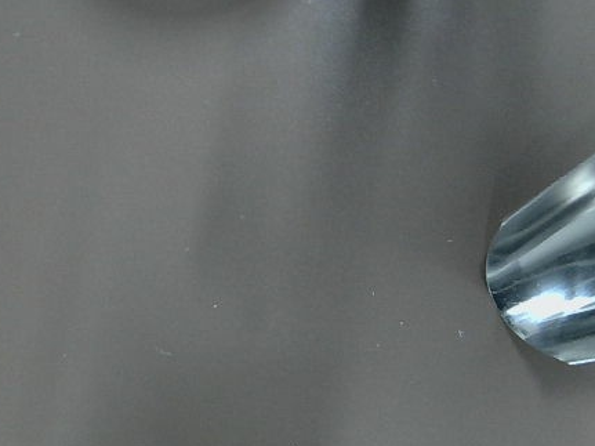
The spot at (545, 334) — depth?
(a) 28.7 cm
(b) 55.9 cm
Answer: (a)
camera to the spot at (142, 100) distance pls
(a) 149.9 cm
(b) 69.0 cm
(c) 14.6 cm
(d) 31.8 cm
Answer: (d)
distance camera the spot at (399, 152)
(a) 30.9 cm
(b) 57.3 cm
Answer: (a)
